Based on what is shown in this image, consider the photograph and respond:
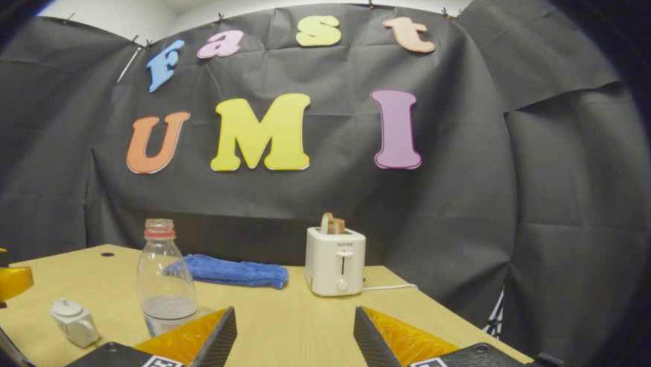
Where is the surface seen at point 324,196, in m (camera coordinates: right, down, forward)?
(-0.002, 0.043, 0.727)

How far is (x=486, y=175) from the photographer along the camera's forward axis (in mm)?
636

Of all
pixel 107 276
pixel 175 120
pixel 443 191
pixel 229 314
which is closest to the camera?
pixel 229 314

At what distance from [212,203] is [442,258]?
778 millimetres

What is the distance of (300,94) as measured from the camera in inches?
31.62

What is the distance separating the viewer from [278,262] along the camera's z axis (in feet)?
2.404

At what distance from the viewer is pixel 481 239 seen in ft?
1.993

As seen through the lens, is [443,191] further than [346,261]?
Yes

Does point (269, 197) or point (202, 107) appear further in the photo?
point (202, 107)

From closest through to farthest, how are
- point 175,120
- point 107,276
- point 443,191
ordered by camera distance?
point 107,276 → point 443,191 → point 175,120

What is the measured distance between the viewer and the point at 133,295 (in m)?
0.335

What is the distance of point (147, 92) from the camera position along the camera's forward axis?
0.907 metres

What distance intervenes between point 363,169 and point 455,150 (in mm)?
314

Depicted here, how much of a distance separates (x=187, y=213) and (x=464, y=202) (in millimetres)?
922

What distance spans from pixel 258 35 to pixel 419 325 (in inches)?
53.35

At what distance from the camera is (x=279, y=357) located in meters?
0.243

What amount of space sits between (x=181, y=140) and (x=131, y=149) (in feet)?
1.047

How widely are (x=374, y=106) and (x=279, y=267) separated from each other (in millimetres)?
658

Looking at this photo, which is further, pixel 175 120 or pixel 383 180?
pixel 175 120

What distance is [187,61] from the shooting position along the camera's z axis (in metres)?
0.931

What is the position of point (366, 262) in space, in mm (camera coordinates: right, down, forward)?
(143, 291, 742)

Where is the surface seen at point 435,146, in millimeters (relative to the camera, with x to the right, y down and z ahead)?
(352, -139, 695)

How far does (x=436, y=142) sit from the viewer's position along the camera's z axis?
2.283ft
